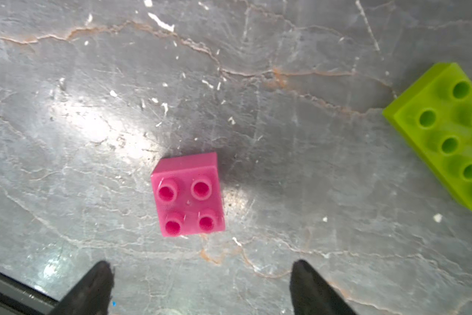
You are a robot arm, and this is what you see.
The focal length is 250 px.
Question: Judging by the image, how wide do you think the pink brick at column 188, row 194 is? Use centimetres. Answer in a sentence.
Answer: The estimated width of the pink brick at column 188, row 194 is 3.1 cm.

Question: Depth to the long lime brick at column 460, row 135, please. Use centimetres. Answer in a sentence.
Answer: The distance between the lens and the long lime brick at column 460, row 135 is 11.0 cm.

